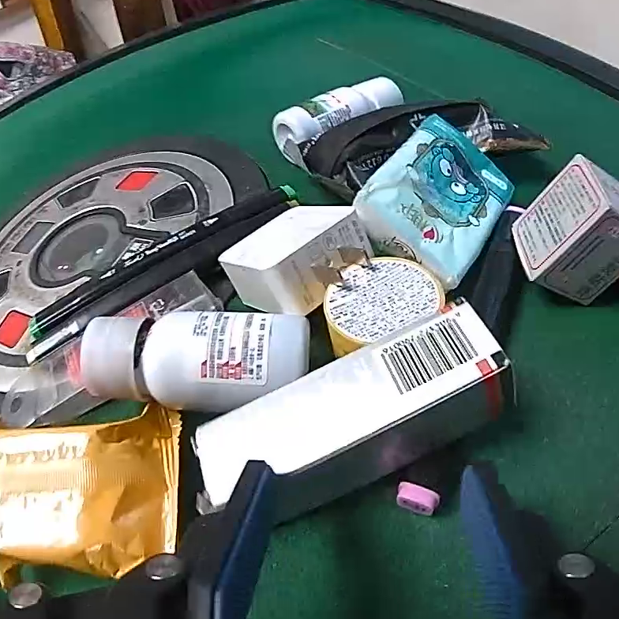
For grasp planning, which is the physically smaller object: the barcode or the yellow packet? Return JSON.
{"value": "barcode"}
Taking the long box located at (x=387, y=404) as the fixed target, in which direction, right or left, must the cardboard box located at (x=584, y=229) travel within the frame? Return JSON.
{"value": "left"}
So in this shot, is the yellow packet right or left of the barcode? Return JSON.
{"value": "left"}
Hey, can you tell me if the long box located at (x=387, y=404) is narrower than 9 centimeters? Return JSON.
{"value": true}
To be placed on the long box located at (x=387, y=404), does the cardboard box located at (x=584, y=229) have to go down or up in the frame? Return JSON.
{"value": "down"}
